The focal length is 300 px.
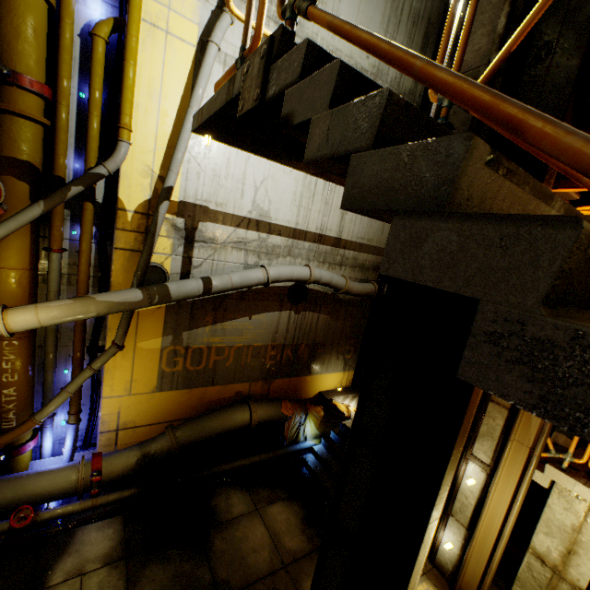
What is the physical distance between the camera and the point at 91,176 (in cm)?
627

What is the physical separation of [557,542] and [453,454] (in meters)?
5.18

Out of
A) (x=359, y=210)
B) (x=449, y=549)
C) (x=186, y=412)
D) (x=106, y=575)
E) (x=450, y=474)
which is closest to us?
(x=359, y=210)

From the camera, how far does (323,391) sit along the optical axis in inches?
482

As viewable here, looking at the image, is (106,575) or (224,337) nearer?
(106,575)

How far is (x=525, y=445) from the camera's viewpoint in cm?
580

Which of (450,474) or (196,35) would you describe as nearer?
(450,474)

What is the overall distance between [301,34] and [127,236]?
286 inches

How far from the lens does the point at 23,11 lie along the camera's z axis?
530 centimetres

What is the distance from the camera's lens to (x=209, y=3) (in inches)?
272

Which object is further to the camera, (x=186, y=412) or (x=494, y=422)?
(x=186, y=412)

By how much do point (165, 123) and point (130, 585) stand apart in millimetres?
9792

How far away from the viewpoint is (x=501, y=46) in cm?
293

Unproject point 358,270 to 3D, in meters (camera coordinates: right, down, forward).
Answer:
(2.49, -0.96, 11.62)

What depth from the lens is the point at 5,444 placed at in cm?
648

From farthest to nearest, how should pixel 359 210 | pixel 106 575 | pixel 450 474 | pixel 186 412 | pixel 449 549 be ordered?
pixel 186 412 > pixel 449 549 > pixel 106 575 > pixel 450 474 > pixel 359 210

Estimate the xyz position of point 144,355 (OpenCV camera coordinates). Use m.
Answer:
(-4.18, 1.67, 8.17)

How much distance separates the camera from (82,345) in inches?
291

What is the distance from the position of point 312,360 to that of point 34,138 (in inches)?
393

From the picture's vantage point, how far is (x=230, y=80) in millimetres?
2811

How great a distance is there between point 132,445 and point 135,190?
6.66 m

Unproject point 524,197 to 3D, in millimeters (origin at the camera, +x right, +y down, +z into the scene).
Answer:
(892, -379, 1148)

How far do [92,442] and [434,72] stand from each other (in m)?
11.0
